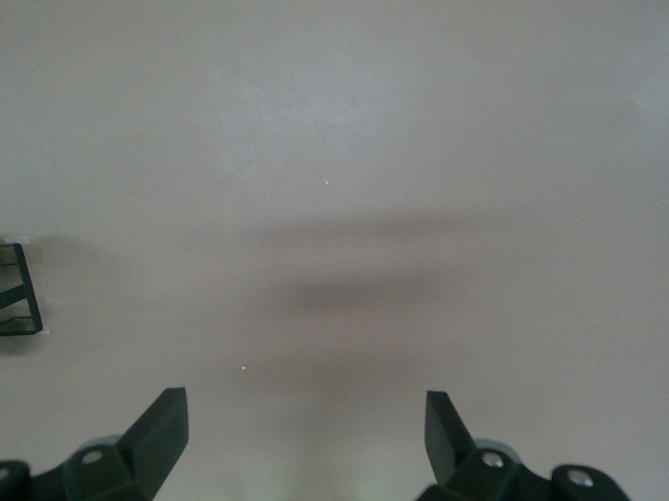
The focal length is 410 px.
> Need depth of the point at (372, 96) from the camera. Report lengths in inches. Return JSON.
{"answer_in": 20.2}
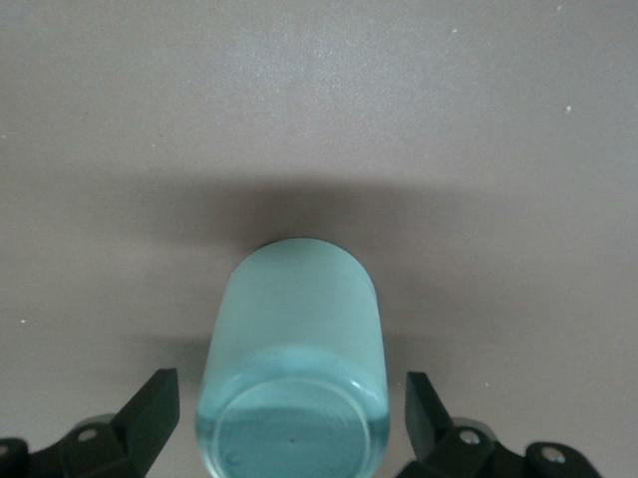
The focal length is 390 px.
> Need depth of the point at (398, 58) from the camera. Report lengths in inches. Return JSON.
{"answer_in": 6.2}
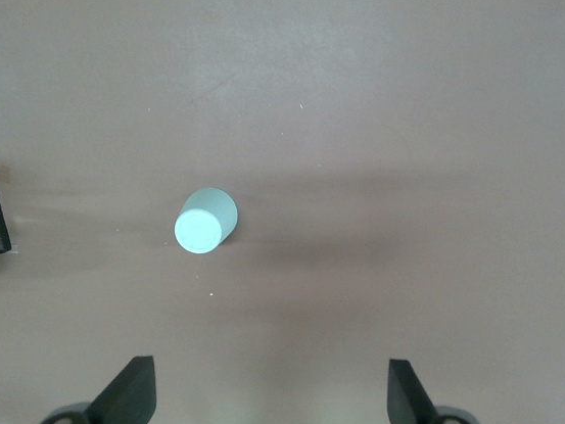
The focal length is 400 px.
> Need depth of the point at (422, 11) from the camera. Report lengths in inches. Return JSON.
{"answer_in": 18.8}
